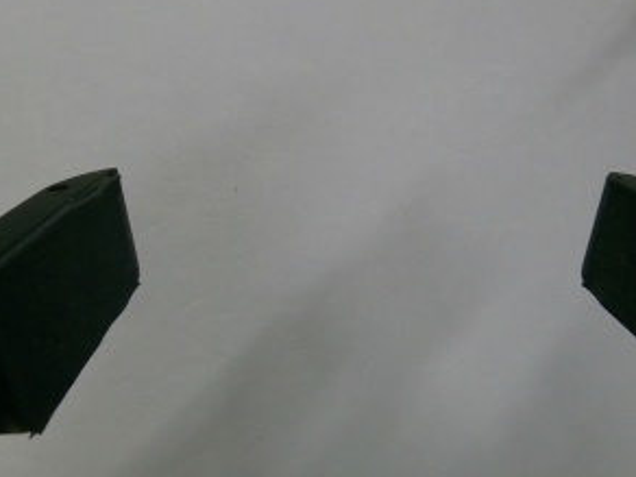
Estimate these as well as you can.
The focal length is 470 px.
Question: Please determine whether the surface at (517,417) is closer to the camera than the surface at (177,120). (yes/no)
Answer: yes

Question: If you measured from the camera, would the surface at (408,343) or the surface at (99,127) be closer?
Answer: surface at (408,343)

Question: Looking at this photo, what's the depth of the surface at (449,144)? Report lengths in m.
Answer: 0.184

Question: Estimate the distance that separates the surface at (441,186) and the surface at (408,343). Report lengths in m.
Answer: 0.061

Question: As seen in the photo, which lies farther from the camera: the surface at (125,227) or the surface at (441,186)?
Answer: surface at (441,186)

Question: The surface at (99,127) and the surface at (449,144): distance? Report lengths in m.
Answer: 0.138

